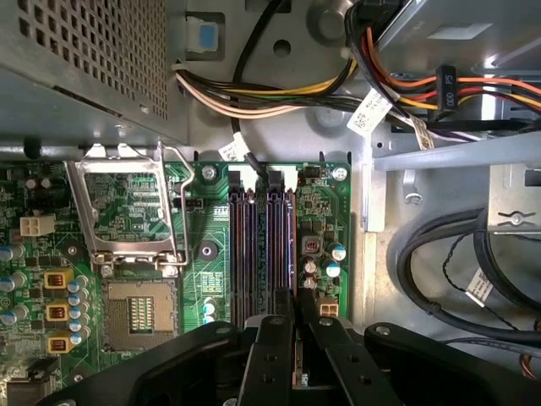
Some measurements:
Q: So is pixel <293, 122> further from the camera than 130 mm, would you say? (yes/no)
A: yes
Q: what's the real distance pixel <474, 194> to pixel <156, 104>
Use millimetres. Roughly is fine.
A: around 185 mm
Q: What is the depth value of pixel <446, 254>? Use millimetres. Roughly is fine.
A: around 207 mm
